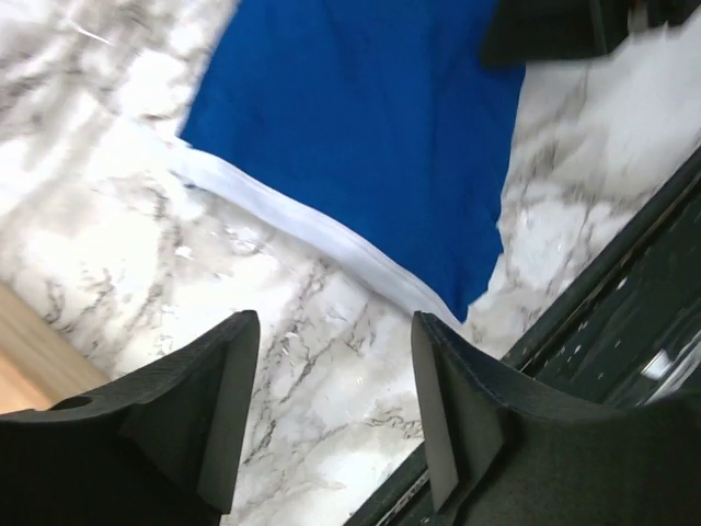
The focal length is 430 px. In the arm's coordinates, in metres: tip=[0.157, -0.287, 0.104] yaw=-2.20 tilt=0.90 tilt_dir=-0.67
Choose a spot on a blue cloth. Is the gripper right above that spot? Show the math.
Blue cloth: pixel (358, 106)
Going straight down, the gripper lands at: (333, 305)
Offset right in the picture ≈ 0.014 m
Offset up in the picture ≈ 0.113 m
Picture right, in the arm's axes = (cos(yaw), sin(yaw)) = (cos(-2.20), sin(-2.20)) = (-0.589, -0.808)
Picture up, in the arm's axes = (-sin(yaw), cos(yaw)) = (0.808, -0.589)
Move = offset right · picture right + offset up · picture up = 0.014 · (-0.589, -0.808) + 0.113 · (0.808, -0.589) = (0.083, -0.078) m
Goal = tip + move = (0.157, -0.287) + (0.083, -0.078) = (0.240, -0.365) m
Distance to move = √(0.083² + (-0.078)²) = 0.114 m
Lined up (within 0.02 m)? 0.114 ≥ 0.02, so no
